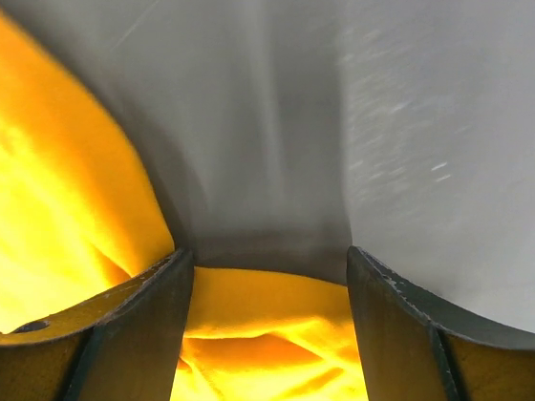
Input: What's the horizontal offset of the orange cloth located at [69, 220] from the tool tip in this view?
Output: Roughly 2.7 inches to the left for the orange cloth located at [69, 220].
